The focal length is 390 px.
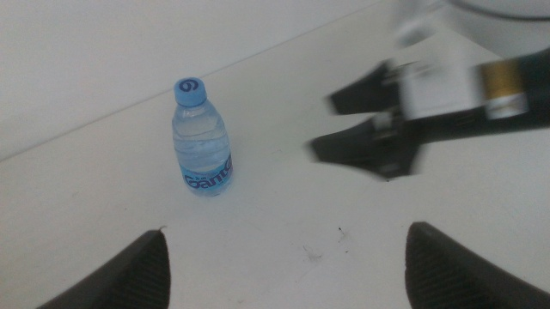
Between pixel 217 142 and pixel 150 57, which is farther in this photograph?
pixel 150 57

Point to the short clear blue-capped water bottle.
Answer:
(204, 140)

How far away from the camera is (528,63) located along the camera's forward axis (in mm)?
251

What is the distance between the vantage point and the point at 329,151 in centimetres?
32.5

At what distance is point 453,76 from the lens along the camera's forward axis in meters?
0.265

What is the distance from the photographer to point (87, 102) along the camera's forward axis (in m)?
0.579

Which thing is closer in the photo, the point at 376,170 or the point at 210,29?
the point at 376,170

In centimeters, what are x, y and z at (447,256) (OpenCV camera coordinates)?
(4.0, 2.4, 9.3)

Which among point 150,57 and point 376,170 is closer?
point 376,170

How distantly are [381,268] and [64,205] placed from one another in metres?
0.407

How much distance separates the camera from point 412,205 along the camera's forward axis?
49.9cm

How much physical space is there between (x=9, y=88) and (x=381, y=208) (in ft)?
1.645

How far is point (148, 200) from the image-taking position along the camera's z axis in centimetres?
51.1

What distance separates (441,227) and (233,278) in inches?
10.14

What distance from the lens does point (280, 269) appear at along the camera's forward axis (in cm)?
44.6

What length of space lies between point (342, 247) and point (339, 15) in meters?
0.506

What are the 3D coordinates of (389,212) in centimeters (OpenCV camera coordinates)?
(14.0, 7.0, 49.3)

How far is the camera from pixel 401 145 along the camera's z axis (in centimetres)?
28.2
